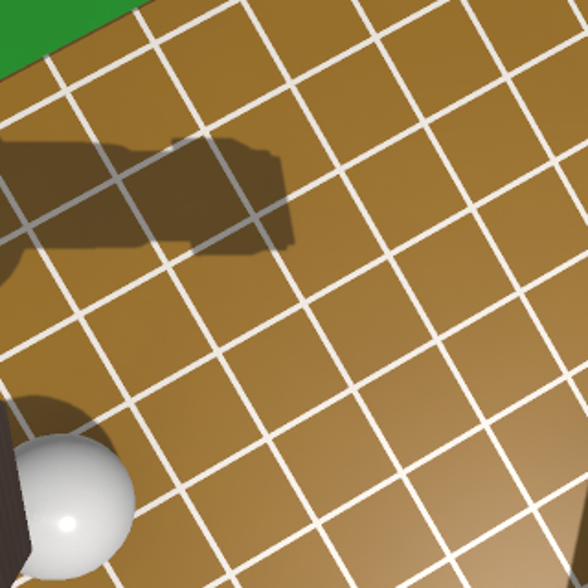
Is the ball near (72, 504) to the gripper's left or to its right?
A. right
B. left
B. left
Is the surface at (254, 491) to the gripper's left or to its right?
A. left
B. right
A. left
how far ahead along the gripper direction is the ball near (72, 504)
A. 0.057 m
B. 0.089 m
B. 0.089 m
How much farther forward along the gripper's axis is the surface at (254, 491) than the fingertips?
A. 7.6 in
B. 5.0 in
B. 5.0 in
